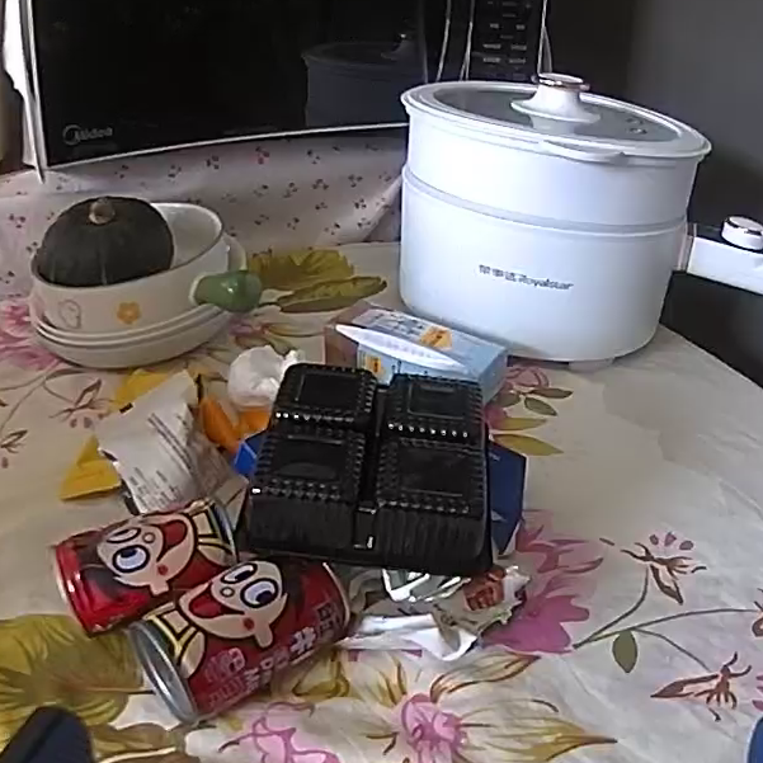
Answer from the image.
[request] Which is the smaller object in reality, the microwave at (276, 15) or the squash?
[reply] The squash
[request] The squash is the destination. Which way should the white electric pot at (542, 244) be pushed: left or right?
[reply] Left
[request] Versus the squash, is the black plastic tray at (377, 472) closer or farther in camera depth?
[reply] Closer
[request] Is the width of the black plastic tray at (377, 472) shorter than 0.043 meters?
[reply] No
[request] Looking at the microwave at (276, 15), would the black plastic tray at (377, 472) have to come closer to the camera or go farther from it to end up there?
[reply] Farther
